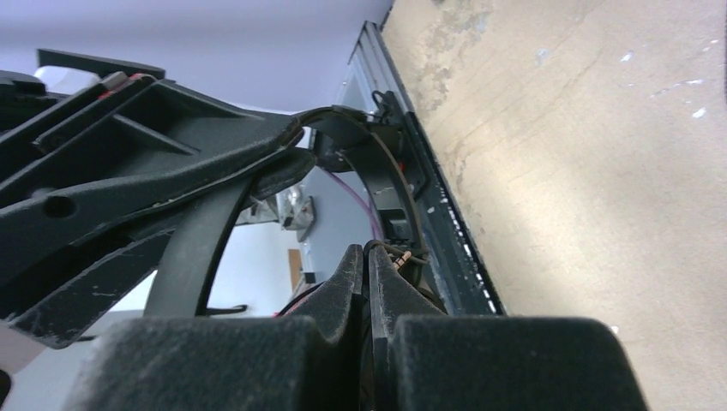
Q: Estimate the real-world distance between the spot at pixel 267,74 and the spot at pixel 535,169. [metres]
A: around 0.593 m
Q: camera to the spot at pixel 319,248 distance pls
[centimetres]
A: around 90.4 cm
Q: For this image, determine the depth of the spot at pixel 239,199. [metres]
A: around 0.121 m
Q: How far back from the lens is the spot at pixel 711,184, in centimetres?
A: around 23.6 cm
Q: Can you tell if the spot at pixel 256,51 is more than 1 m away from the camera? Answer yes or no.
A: no
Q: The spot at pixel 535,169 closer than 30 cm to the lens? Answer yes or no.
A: no
